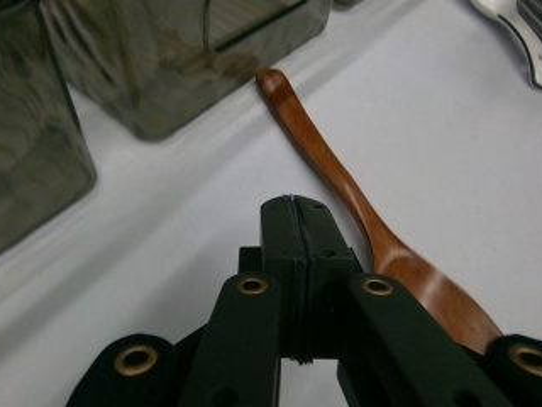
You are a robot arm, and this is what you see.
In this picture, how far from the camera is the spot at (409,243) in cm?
16.0 centimeters

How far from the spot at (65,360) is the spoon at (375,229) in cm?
11.8 centimeters

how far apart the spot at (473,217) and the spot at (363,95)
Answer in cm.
8.7 centimeters

